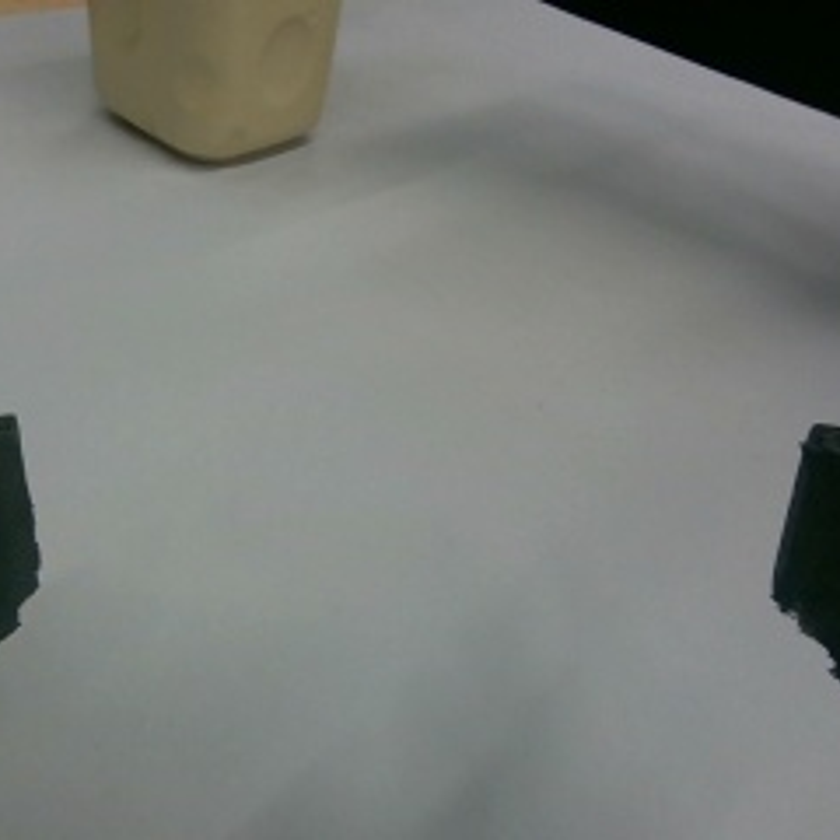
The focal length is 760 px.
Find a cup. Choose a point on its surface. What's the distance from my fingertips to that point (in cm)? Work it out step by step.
Where the fingertips would meet: at (401, 464), depth ≈ 11.2 cm
Cup: at (215, 71), depth ≈ 28.2 cm
Forward = object depth − fingertip depth = 28.2 − 11.2 = 17.0 cm
Right of the fingertips ≈ -5.3 cm
Down from the fingertips ≈ -13.6 cm
Straight-line distance = √(forward² + right² + down²) = √(17.0² + (-5.3)² + (-13.6)²) = 22.4 cm
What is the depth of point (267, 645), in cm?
16.0
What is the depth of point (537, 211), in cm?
33.5
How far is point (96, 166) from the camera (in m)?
0.296
